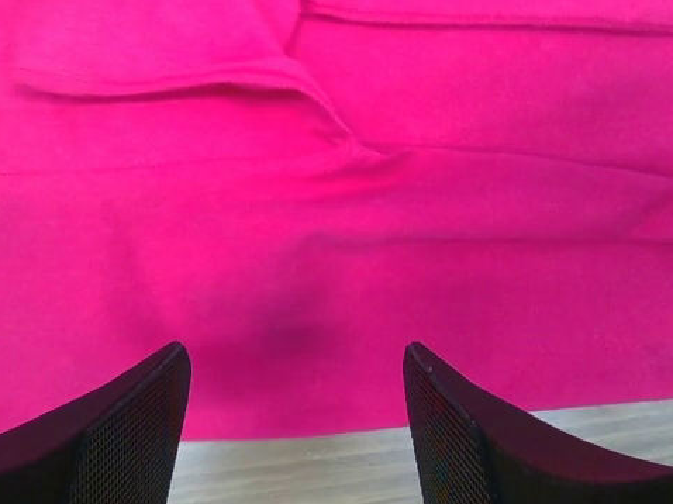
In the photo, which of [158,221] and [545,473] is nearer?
[545,473]

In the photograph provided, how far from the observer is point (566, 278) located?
20.9 cm

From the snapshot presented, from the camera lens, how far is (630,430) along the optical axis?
22.1 cm

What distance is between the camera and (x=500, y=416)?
92 mm

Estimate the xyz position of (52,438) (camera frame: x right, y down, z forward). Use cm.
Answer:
(-4.3, 2.8, 7.9)

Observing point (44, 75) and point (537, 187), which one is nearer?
point (44, 75)

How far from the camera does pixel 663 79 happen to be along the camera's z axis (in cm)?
21.0

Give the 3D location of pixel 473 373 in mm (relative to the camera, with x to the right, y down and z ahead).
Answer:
(52, 47, 209)

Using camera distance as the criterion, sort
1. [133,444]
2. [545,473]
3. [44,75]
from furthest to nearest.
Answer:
[44,75] → [133,444] → [545,473]

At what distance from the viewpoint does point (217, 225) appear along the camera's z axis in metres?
0.194

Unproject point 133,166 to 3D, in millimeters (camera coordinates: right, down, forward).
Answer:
(-71, -30, 192)

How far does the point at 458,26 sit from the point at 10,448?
0.189m

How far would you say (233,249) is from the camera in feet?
0.642

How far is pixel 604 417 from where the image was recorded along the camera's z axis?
0.716 ft

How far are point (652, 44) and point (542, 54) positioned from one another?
1.62 inches

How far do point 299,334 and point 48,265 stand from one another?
94 millimetres

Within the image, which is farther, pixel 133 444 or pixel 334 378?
pixel 334 378

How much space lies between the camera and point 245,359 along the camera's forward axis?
0.199 meters

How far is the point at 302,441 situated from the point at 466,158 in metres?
0.124

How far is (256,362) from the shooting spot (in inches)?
7.87

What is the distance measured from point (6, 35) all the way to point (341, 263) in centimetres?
14.0

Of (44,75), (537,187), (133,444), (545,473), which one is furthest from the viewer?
(537,187)
